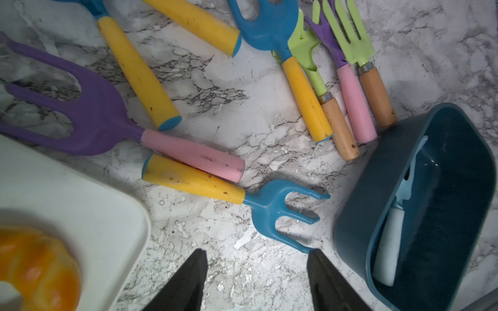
Of the two upright gridlines in a rule-of-thirds overlay, which one, left or right, is closer to the white tray at pixel [50, 199]?
Answer:
left
Under the convention that brightness falls off with distance from the lens in a depth image, which object shows up more brightly, the white handle at pixel [388, 252] or the yellow handle at pixel [161, 109]?
Answer:
the yellow handle
Which half of a mirrored copy of this photo contains the white handle at pixel [388, 252], left or right?
Answer:
left
Panning which way, left or right, would carry the yellow handle at pixel [161, 109] out of view before it ever reaches the centre?
Answer:
right
If the camera rolled a full turn around its lens axis, which side of the image would the white tray at pixel [50, 199] be on, left or right?
Answer:
left
To shift the view from the white handle at pixel [388, 252] toward the yellow handle at pixel [161, 109], should the camera pan left or right?
Answer:
left
